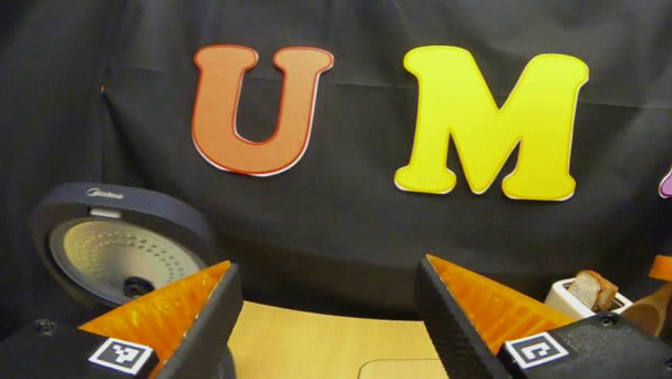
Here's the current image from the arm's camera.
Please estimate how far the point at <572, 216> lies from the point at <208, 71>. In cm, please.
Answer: 81 cm
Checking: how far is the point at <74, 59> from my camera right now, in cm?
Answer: 64 cm
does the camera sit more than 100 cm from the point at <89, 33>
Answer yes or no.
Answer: no
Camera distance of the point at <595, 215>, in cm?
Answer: 50 cm
